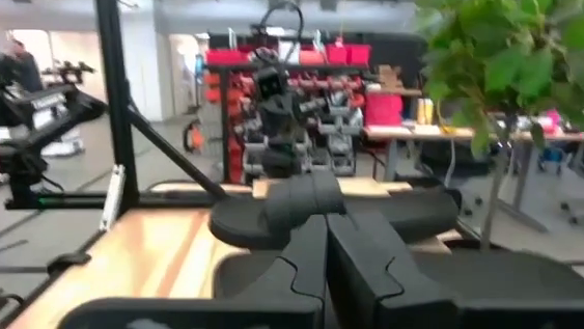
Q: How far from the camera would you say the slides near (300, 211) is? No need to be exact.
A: 1 ft
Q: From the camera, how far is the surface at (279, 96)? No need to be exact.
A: 2 ft
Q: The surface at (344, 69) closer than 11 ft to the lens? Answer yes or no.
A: yes
